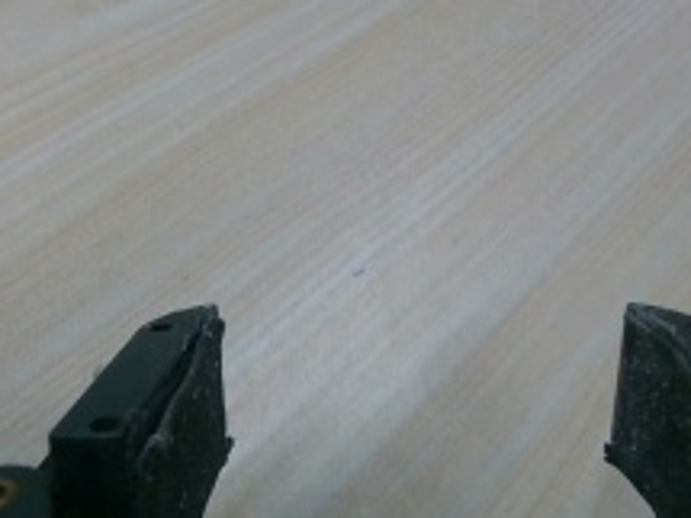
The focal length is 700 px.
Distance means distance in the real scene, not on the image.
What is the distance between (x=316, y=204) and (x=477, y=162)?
4.4cm

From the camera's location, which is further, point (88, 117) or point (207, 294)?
point (88, 117)

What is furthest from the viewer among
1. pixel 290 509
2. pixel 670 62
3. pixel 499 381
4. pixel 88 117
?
pixel 670 62

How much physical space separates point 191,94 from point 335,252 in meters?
0.058

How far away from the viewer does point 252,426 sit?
0.418ft

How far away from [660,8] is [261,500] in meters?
0.207

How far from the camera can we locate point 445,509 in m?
0.123

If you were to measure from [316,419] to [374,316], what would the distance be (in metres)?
0.026

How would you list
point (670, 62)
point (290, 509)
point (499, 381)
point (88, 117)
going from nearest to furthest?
point (290, 509)
point (499, 381)
point (88, 117)
point (670, 62)

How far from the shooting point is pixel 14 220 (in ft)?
0.483

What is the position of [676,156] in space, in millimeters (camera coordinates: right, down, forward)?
(91, -28, 189)

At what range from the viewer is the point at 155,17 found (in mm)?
193

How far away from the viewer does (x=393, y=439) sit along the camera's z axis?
13.0 centimetres

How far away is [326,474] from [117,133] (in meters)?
0.094

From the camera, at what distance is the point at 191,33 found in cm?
19.0

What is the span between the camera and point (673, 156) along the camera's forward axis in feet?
0.621

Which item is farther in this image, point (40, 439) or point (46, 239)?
point (46, 239)

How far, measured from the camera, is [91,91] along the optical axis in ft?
0.566

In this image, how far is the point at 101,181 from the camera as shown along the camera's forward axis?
0.156 meters

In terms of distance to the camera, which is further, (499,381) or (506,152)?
(506,152)

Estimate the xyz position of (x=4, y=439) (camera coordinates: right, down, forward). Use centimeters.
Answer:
(-5.9, 3.1, 12.0)

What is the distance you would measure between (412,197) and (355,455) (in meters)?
0.066

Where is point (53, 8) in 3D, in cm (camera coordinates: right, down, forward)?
(-7.6, -6.5, 18.9)
